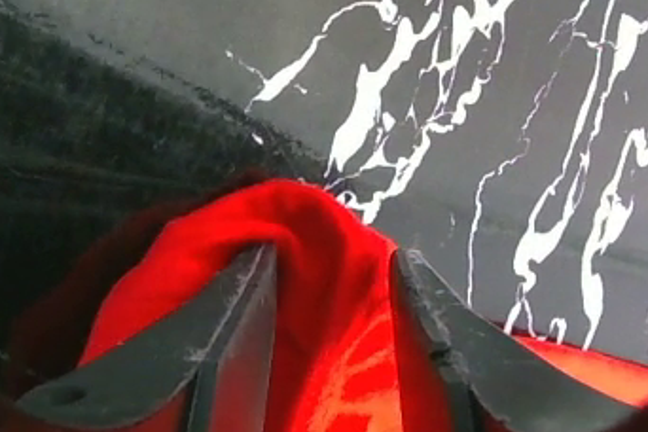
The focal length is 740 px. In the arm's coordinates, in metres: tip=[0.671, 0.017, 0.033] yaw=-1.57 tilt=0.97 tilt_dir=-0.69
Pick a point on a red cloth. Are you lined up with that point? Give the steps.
Red cloth: at (330, 304)
Where the gripper would land if lowered vertically: (330, 265)
Offset right in the picture: about -0.005 m
Offset up in the picture: about -0.005 m
Picture right, in the arm's axes = (cos(yaw), sin(yaw)) = (cos(-1.57), sin(-1.57)) = (0.001, -1.000)
Picture up, in the arm's axes = (-sin(yaw), cos(yaw)) = (1.000, 0.001)
Move = offset right * picture right + offset up * picture up = -0.005 * (0.001, -1.000) + (-0.005) * (1.000, 0.001) = (-0.005, 0.005) m
Target = tip + move = (0.671, 0.017) + (-0.005, 0.005) = (0.666, 0.022) m
Length of the move = sqrt((-0.005)^2 + 0.005^2) = 0.007 m
Lined up (within 0.02 m)? 0.007 < 0.02, so yes
